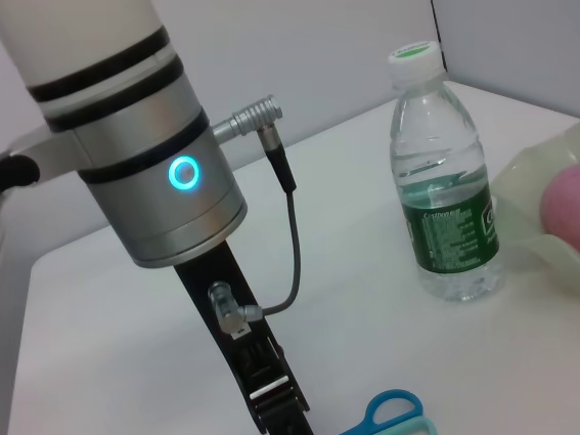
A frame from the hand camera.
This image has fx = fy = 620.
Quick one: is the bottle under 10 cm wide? Yep.
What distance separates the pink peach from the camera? 41.8 cm.
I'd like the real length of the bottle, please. 17.9 cm.
